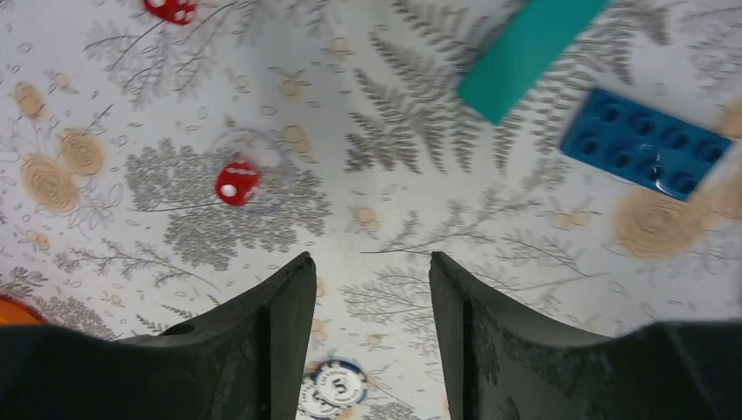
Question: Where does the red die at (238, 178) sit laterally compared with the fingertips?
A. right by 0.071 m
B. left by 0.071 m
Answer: B.

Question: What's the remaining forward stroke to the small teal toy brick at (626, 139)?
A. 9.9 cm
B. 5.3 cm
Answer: B.

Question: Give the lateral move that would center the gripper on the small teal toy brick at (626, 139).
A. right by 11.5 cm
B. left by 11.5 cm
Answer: A.

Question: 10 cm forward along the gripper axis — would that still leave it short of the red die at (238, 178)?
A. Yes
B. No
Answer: B.

